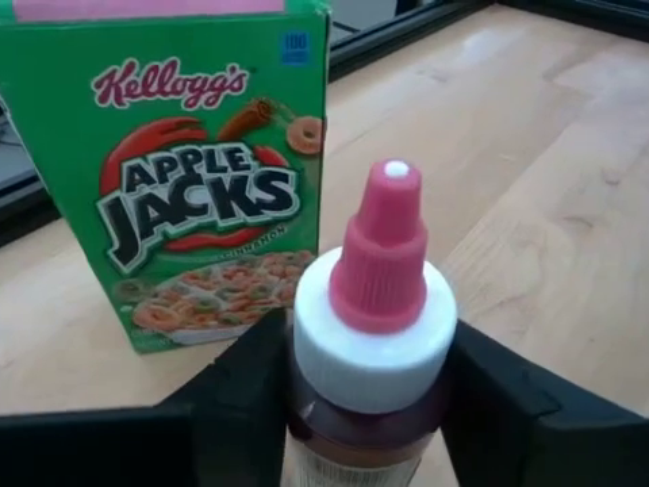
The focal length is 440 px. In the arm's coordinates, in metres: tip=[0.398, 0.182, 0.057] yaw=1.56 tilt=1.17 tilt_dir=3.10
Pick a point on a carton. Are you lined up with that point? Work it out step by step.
Carton: at (207, 176)
Going straight down, the gripper lands at: (337, 434)
Error right in the picture ≈ -0.041 m
Error up in the picture ≈ 0.033 m
Picture right, in the arm's axes = (cos(yaw), sin(yaw)) = (cos(1.56), sin(1.56)) = (0.011, 1.000)
Picture up, in the arm's axes = (-sin(yaw), cos(yaw)) = (-1.000, 0.011)
Move = error right × picture right + error up × picture up = -0.041 × (0.011, 1.000) + 0.033 × (-1.000, 0.011) = (-0.033, -0.041) m
New position = tip + move = (0.398, 0.182) + (-0.033, -0.041) = (0.365, 0.141) m
Distance to move = √((-0.033)² + (-0.041)²) = 0.053 m
Lined up (within 0.02 m)? 0.053 ≥ 0.02, so no
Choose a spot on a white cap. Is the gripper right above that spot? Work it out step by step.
White cap: at (372, 363)
Going straight down, the gripper lands at: (337, 434)
Error right in the picture ≈ -0.003 m
Error up in the picture ≈ -0.029 m, ignoring height (the point only appears above the landing spot because of the viewpoint)
Picture right, in the arm's axes = (cos(yaw), sin(yaw)) = (cos(1.56), sin(1.56)) = (0.011, 1.000)
Picture up, in the arm's axes = (-sin(yaw), cos(yaw)) = (-1.000, 0.011)
Move = error right × picture right + error up × picture up = -0.003 × (0.011, 1.000) + (-0.029) × (-1.000, 0.011) = (0.029, -0.003) m
New position = tip + move = (0.398, 0.182) + (0.029, -0.003) = (0.427, 0.179) m
Distance to move = √(0.029² + (-0.003)²) = 0.029 m
Lined up (within 0.02 m)? 0.029 ≥ 0.02, so no
